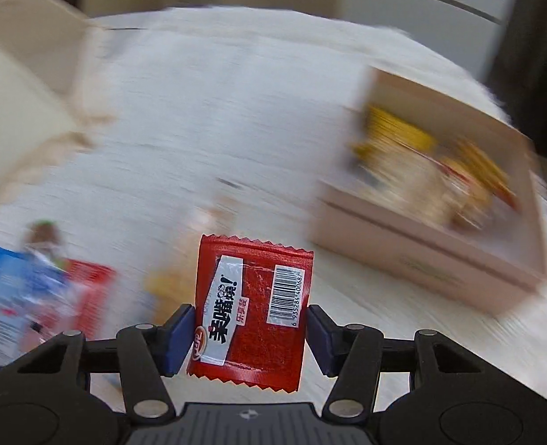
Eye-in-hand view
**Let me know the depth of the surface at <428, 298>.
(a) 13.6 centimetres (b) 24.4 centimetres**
b

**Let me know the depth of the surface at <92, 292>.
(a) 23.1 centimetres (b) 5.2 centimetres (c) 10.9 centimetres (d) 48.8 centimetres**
a

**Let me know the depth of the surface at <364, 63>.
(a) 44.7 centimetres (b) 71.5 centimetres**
a

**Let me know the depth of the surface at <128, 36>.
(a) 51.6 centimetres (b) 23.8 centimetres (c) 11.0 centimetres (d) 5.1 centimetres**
a

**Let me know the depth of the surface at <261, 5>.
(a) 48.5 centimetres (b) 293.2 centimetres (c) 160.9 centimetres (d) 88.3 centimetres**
d

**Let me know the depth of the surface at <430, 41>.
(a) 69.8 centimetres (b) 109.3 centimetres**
b

